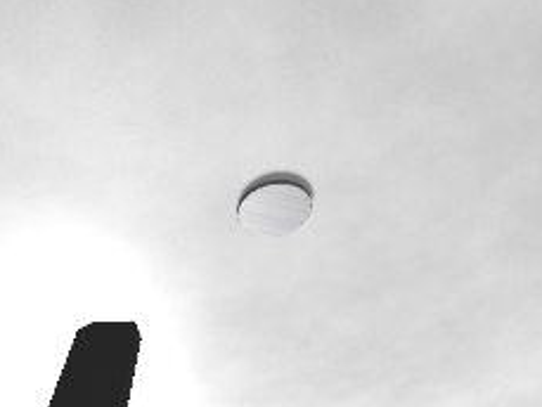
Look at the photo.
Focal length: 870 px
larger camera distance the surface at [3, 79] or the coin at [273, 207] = coin at [273, 207]
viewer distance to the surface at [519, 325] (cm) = 34.0
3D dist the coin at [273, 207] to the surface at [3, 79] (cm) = 8.6
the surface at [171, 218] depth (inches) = 10.5
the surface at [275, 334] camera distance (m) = 0.316
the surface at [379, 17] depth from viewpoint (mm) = 227
